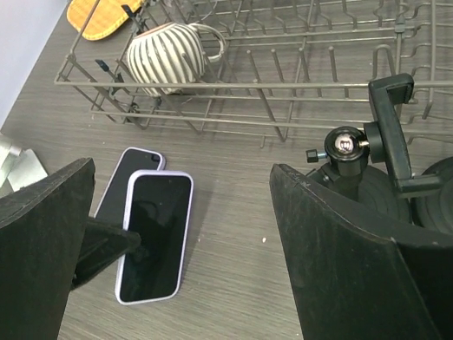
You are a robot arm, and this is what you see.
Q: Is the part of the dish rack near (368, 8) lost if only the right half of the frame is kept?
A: No
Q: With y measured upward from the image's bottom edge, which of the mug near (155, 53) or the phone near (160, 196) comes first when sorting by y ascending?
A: The phone
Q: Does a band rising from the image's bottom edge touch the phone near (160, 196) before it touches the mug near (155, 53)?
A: Yes
